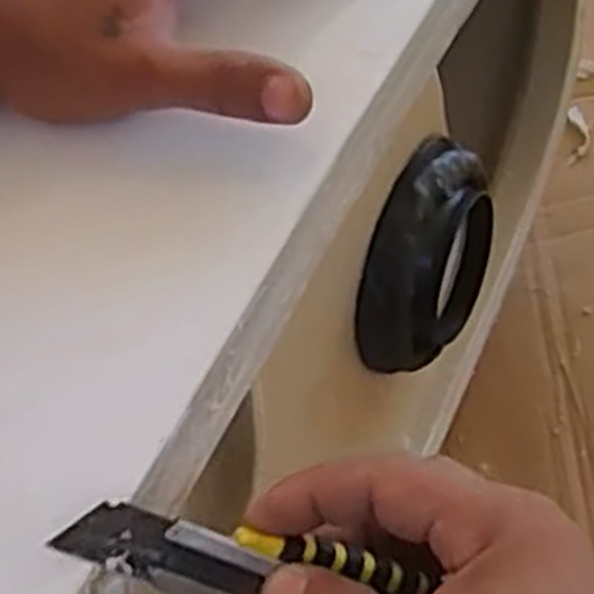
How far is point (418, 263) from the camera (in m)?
0.449
